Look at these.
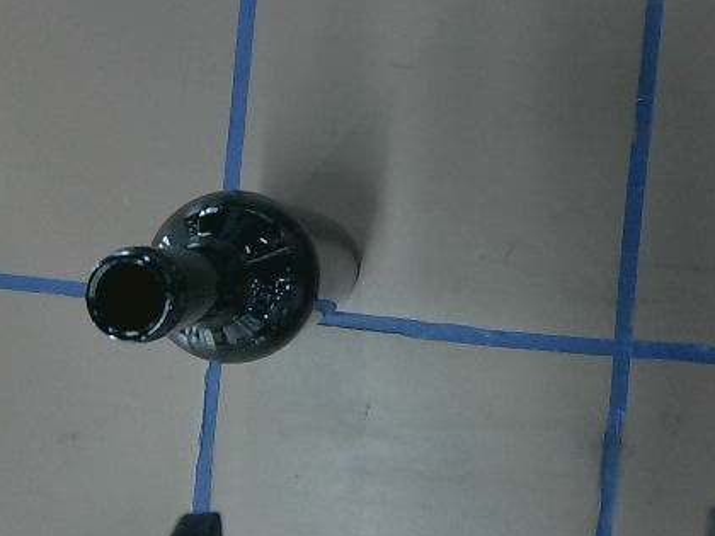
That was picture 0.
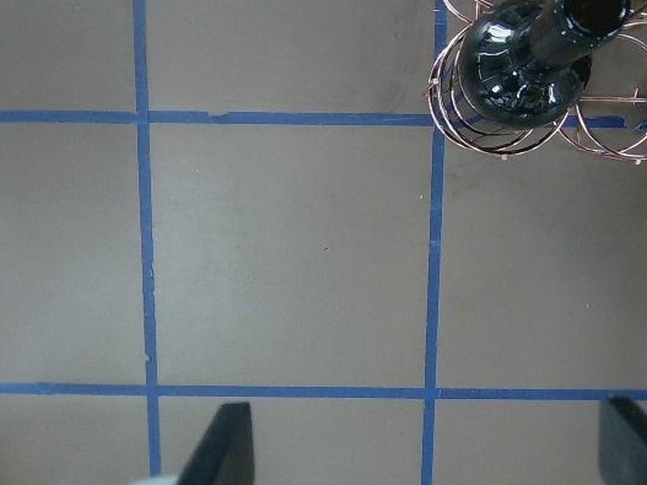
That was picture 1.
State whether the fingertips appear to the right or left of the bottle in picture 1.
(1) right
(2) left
(2) left
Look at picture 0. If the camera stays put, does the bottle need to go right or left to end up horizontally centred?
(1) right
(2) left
(1) right
